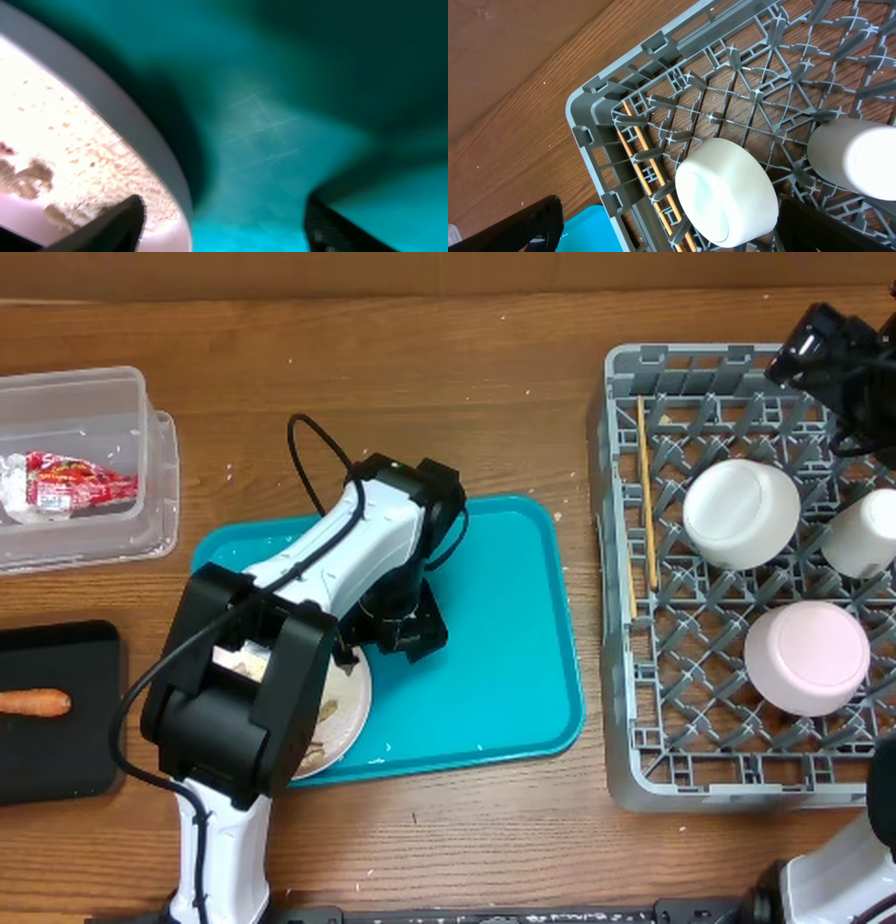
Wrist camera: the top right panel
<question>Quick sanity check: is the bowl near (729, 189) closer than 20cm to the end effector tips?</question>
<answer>Yes.</answer>
